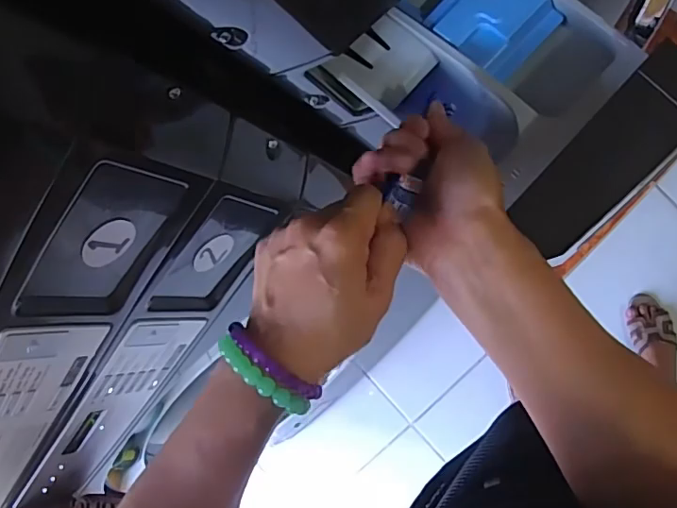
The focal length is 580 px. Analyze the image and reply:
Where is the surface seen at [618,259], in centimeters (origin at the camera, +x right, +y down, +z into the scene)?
(60.0, 0.0, 115.0)

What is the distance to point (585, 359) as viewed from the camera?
290 millimetres

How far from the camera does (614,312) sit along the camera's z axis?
1164mm

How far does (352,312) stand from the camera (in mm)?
306

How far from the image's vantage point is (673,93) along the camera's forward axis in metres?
0.315

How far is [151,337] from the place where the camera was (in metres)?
0.467

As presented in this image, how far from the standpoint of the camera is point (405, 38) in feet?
1.428

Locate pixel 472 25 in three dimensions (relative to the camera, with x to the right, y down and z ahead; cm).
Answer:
(9.7, -17.4, 40.6)

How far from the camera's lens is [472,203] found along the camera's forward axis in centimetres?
31.5

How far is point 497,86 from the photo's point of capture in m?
0.405

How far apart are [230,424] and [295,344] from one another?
55 millimetres

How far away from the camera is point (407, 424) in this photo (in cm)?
130.1

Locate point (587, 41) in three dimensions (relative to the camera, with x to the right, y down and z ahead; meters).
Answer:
(0.186, -0.168, 0.396)
